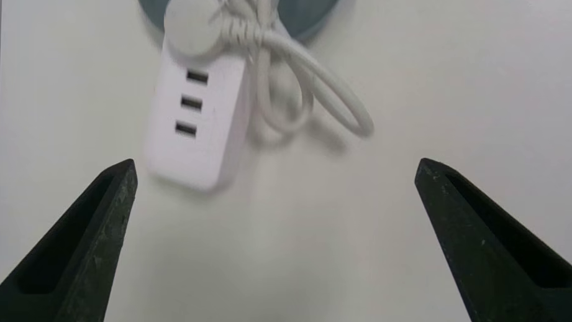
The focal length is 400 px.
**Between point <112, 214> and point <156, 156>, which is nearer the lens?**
Point <112, 214>

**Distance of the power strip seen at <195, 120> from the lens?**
8.6 inches

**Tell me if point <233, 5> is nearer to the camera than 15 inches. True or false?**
True

